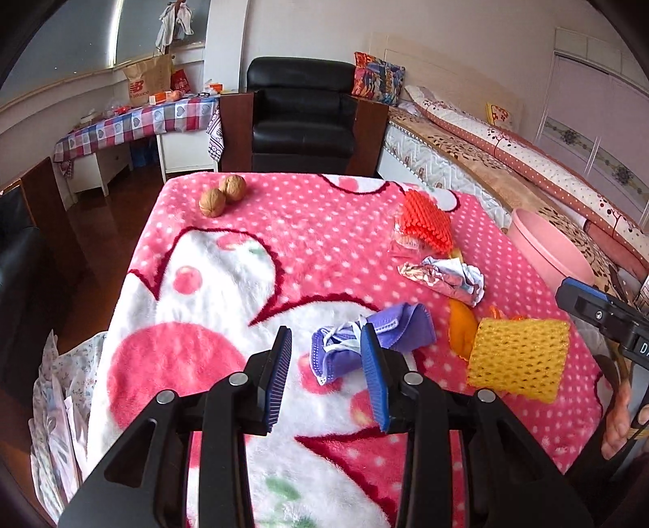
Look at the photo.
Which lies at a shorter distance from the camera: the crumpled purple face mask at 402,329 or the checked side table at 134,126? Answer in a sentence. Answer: Between the crumpled purple face mask at 402,329 and the checked side table at 134,126, the one that comes first in depth is the crumpled purple face mask.
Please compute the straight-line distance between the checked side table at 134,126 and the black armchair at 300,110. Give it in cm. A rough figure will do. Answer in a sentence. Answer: The actual distance between the checked side table at 134,126 and the black armchair at 300,110 is close to 107 centimetres.
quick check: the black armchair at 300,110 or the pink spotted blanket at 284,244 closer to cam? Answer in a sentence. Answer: Of the black armchair at 300,110 and the pink spotted blanket at 284,244, the one in front from the camera's view is the pink spotted blanket.
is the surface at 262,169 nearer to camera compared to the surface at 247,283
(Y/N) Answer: N.
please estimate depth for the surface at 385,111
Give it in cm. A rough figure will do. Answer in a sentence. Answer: In this image, the depth of the surface at 385,111 is roughly 115 centimetres.
